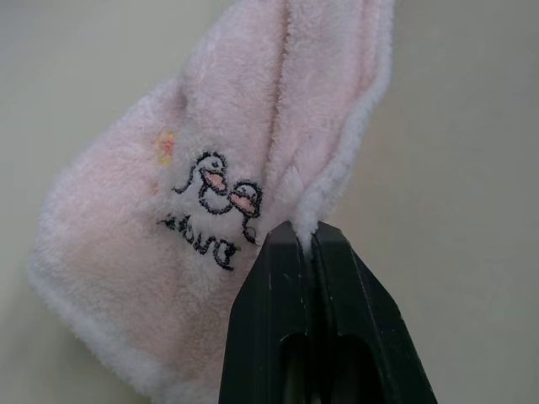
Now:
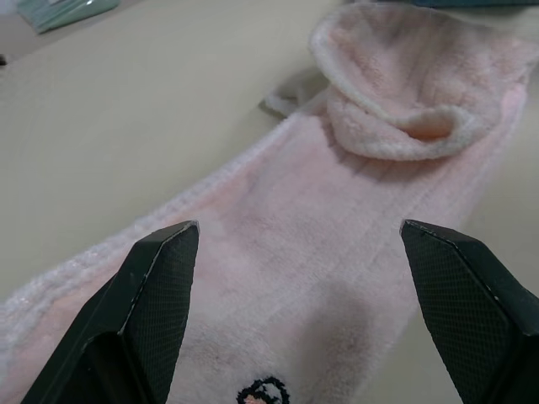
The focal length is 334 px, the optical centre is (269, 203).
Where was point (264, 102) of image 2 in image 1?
out of view
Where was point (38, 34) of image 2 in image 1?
out of view
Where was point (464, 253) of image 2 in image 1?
on the gripper
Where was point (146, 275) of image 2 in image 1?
on the gripper
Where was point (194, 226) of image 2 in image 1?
on the gripper
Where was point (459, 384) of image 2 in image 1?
on the gripper
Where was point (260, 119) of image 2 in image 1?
out of view
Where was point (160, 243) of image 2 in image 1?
on the gripper
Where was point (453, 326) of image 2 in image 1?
on the gripper
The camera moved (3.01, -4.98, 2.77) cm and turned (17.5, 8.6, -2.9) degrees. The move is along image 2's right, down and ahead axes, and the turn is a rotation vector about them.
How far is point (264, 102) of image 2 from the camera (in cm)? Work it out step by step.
Match in image 1: out of view, so can't triangulate
Depth by eye ≈ 23.6 cm
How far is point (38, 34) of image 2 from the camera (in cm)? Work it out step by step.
Match in image 1: out of view, so can't triangulate
Depth by eye ≈ 43.6 cm
